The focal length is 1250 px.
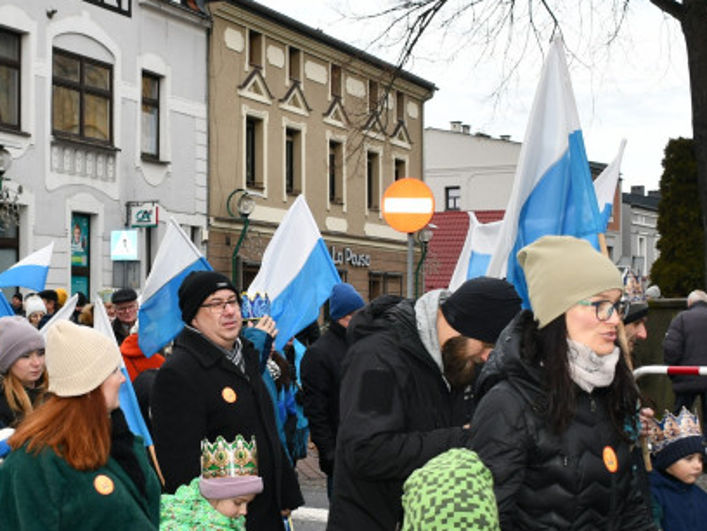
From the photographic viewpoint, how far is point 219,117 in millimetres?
28889

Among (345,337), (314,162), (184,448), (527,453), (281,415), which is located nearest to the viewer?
(527,453)

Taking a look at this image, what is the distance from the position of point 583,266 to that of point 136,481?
1.55 meters

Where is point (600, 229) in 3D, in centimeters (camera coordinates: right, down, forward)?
(112, -16, 586)

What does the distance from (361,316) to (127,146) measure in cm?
2106

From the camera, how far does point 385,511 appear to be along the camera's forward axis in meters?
4.29

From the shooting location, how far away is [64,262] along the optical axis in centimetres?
2331

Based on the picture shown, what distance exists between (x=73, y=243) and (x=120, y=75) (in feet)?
12.5

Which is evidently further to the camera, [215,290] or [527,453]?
[215,290]

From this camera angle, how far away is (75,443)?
371 cm

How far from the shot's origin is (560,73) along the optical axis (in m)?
5.88

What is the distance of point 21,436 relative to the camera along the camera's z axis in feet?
12.3

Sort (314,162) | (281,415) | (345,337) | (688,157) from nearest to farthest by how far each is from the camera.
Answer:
(345,337), (281,415), (688,157), (314,162)

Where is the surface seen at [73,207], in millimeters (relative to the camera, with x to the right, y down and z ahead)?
(-5422, -1126, 23765)

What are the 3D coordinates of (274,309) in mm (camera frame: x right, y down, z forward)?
(-538, 299, 8398)

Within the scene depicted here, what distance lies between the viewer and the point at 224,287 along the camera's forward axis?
17.2ft

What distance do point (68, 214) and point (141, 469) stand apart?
20291mm

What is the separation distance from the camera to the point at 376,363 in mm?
4202

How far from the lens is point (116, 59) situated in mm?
25232

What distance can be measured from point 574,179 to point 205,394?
6.53 feet

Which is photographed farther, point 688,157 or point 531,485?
point 688,157

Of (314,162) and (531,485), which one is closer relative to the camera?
(531,485)

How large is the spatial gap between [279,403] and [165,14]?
1898 centimetres
